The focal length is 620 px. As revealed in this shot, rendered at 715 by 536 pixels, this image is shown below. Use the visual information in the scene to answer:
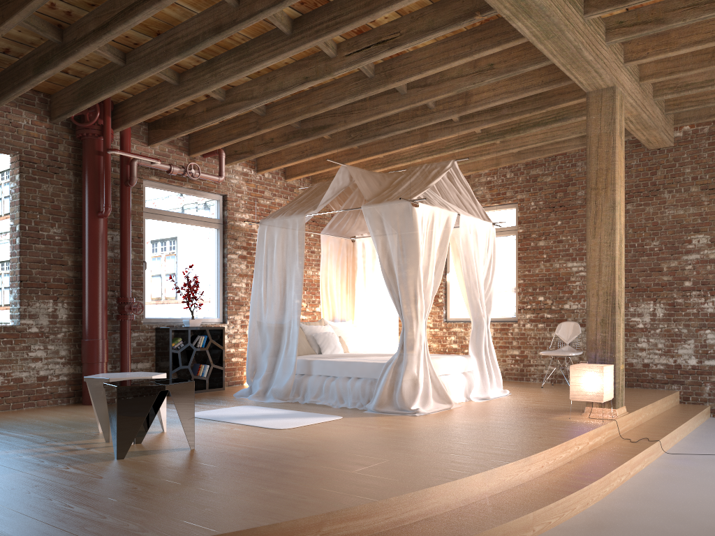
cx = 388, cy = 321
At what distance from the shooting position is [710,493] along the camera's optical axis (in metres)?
4.32

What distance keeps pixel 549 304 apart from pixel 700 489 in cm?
473

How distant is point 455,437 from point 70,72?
5216 mm

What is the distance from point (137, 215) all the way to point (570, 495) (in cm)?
608

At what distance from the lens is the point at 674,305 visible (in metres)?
7.93

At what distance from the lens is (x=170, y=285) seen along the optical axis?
798 centimetres

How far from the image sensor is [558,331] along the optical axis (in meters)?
8.65

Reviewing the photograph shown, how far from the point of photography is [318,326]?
797cm

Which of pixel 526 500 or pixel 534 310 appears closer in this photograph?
pixel 526 500

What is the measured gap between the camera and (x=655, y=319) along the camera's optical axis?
8063 mm

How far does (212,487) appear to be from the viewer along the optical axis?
3.38m

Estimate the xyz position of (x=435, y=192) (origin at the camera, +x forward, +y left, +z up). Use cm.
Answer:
(735, -56, 153)

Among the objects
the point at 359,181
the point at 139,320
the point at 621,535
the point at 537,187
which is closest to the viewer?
the point at 621,535

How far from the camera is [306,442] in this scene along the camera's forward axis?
15.2ft

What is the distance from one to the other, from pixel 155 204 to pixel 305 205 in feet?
6.76

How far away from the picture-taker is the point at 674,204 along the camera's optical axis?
793 centimetres

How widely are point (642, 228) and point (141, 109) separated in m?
6.32

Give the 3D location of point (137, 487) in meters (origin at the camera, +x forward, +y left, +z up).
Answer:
(3.39, 1.37, -0.92)

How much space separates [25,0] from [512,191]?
21.6ft

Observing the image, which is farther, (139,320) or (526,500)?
(139,320)

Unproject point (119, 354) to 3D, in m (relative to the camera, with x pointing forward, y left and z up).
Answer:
(7.31, 3.19, -0.39)

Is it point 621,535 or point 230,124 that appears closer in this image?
point 621,535

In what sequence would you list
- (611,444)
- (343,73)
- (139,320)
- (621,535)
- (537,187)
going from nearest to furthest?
(621,535), (611,444), (343,73), (139,320), (537,187)
